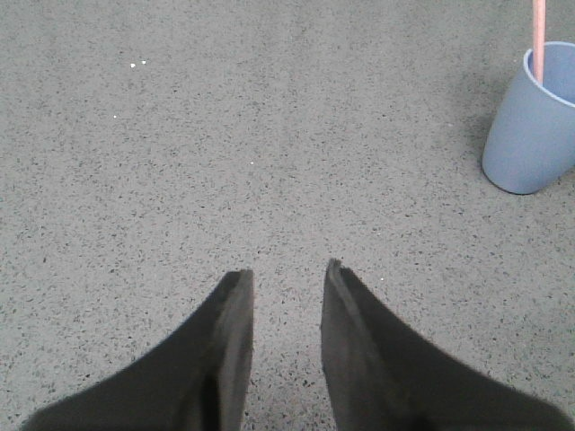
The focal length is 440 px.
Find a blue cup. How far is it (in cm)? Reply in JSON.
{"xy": [530, 147], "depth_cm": 32.7}
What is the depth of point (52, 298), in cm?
29.7
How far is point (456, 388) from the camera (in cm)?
6.5
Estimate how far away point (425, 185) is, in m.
0.38
